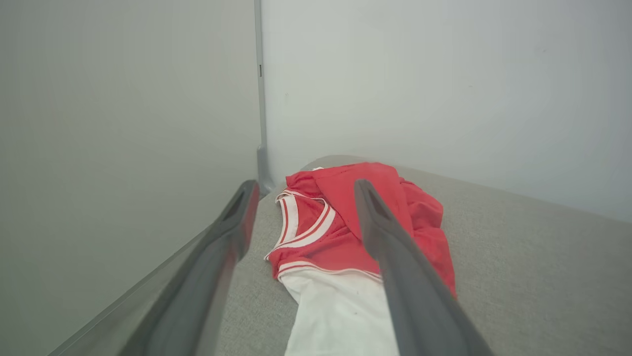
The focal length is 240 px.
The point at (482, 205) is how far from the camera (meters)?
0.391 meters

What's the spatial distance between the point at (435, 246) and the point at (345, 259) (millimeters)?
98 millimeters

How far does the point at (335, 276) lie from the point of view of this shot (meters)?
0.272 meters

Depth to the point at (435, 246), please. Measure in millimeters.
255 millimeters

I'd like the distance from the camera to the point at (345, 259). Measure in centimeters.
28.1 centimeters

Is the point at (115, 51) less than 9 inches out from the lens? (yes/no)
no

